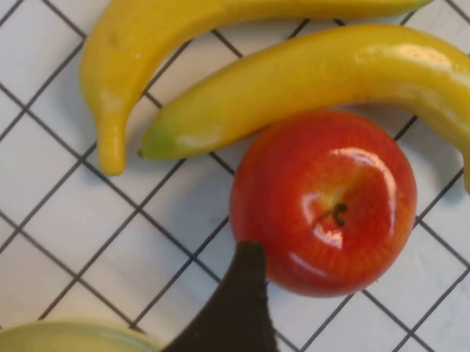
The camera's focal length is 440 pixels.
**Question:** To make the red apple's bounding box enclose the banana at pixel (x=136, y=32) as well, do you extend it on the left or right side?
**Answer:** left

**Question:** Two claims: the red apple is to the left of the banana, or the red apple is to the right of the banana, from the camera's view. Which direction appears in the true claim: right or left?
**Answer:** right

**Question:** Sorting the image centre and the yellow plate at pixel (x=42, y=336) by x ascending, which comes first, the centre or the object?
**Answer:** the object

